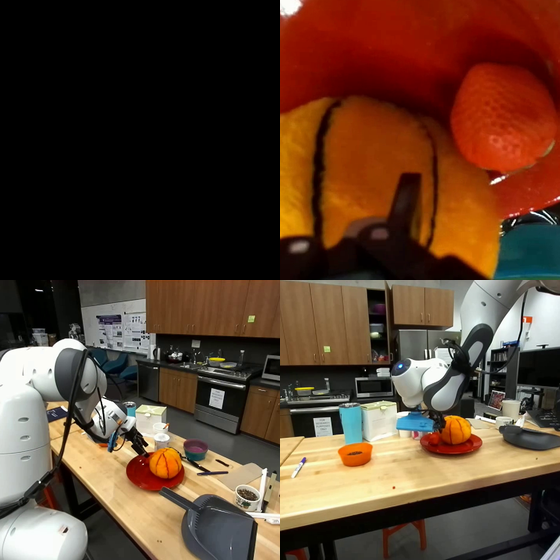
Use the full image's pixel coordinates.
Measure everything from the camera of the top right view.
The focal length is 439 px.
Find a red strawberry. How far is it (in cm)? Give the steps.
Position in the image: (504, 118)
Opposite edges: (453, 104), (556, 134)
Span in the image = √((556 − 453)² + (134 − 104)²) = 107 px
Real span ≈ 4.1 cm
Distance = focal length × real span / span in the image = 439 × 4.1 / 107 = 16.8 cm
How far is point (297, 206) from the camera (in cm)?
15.5
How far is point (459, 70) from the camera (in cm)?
18.2
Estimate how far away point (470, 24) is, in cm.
16.1
